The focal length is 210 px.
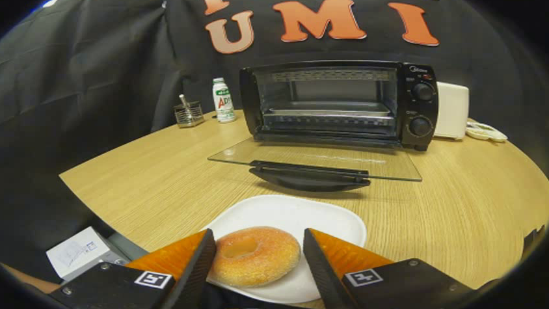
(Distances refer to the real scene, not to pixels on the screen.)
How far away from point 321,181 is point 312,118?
0.625ft

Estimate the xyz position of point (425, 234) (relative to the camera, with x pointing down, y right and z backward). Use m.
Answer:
(0.090, 0.154, -0.160)

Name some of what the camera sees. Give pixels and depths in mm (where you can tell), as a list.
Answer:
- small dish [484, 132]
- white box [78, 250]
- white bottle [224, 101]: 699 mm
- light wooden table [462, 204]
- black toaster oven [338, 103]
- sugared doughnut [254, 257]

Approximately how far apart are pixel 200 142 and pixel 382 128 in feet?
1.408

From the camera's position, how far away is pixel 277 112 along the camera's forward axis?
0.418 meters

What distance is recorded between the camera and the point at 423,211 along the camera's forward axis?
0.623 ft

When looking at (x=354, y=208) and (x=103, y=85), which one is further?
(x=103, y=85)

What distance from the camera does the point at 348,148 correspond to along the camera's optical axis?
0.385 m

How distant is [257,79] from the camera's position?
1.282 ft

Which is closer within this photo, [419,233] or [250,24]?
[419,233]

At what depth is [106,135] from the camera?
82.9cm

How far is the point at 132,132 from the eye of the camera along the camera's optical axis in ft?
3.192

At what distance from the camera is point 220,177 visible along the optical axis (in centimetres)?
33.4

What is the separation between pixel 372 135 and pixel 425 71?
16.8 centimetres

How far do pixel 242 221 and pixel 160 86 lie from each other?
3.886ft

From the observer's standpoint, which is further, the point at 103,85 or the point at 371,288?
the point at 103,85

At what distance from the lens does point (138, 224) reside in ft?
0.785

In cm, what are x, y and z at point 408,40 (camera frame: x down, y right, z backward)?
(-52.0, 54.1, -59.7)
